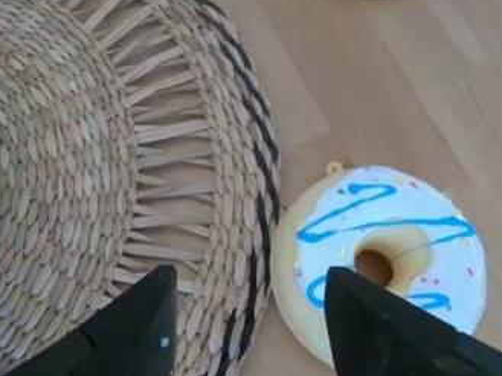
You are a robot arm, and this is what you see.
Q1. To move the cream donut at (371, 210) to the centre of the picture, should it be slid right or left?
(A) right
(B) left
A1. (B)

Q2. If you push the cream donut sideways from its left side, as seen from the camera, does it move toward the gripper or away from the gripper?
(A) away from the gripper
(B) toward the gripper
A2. (A)

